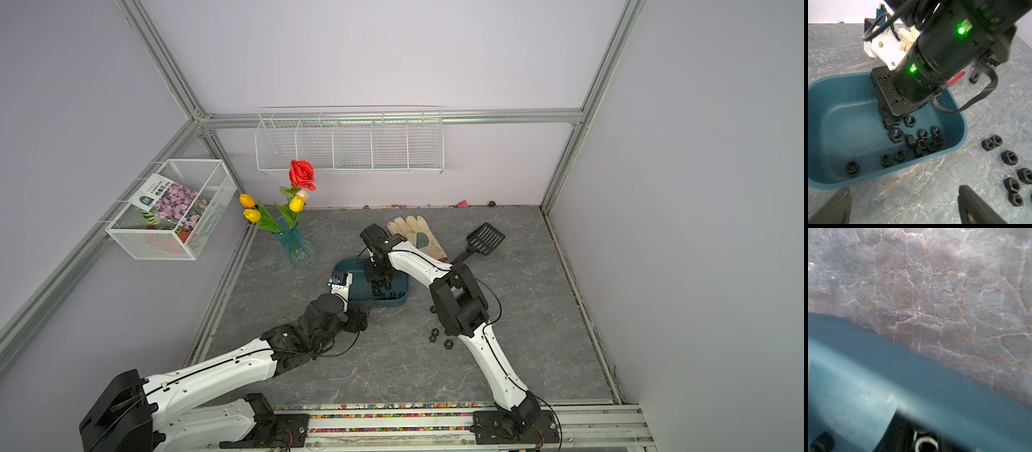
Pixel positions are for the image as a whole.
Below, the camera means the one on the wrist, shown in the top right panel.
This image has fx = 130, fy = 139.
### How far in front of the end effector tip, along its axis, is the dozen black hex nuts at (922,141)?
Approx. 14.1 cm

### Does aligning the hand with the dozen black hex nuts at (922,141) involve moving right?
Yes

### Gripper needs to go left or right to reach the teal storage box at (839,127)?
Left

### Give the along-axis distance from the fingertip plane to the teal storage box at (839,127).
Approx. 14.9 cm

